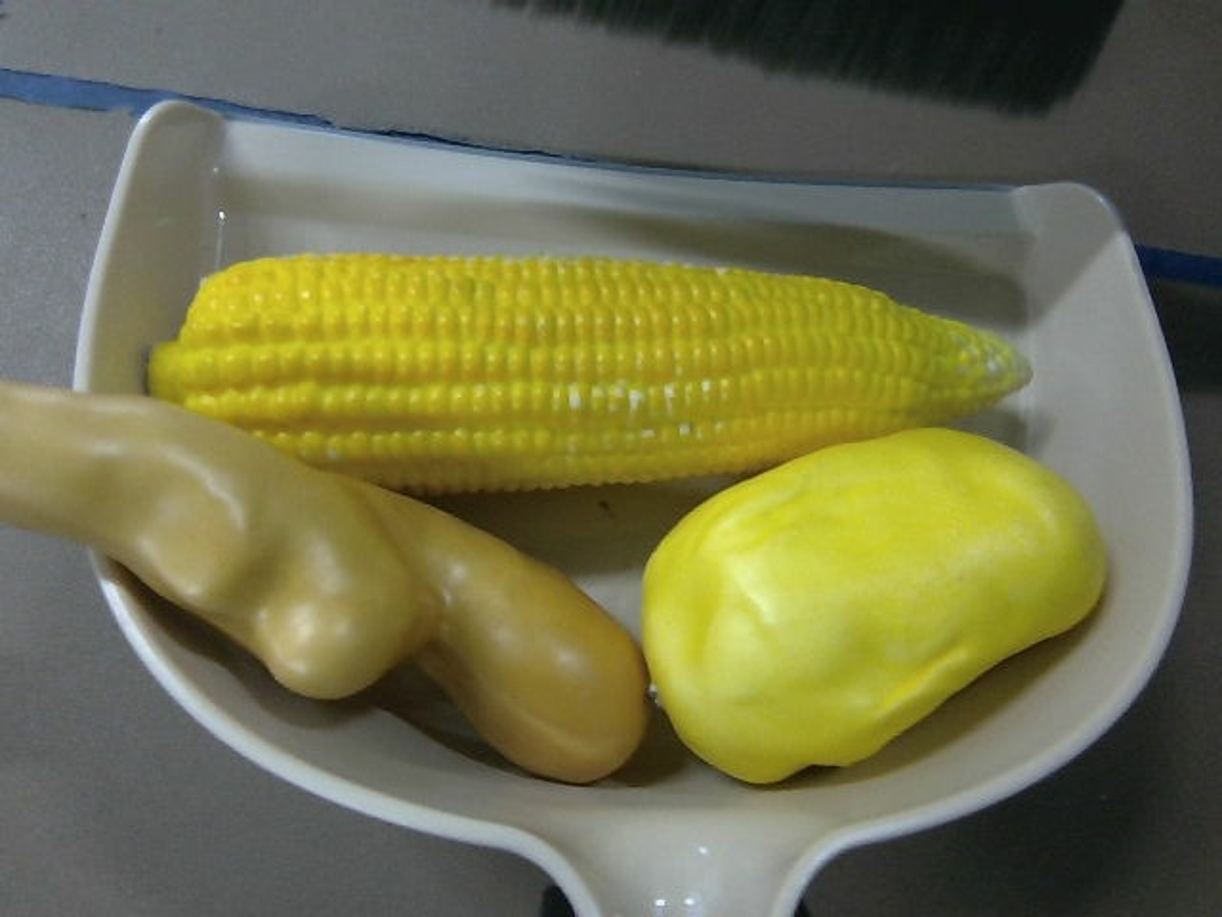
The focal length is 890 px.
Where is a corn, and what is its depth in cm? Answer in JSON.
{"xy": [430, 373], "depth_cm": 16.9}
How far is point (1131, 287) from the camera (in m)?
0.21
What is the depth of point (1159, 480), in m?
0.19
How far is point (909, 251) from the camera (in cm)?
23.8
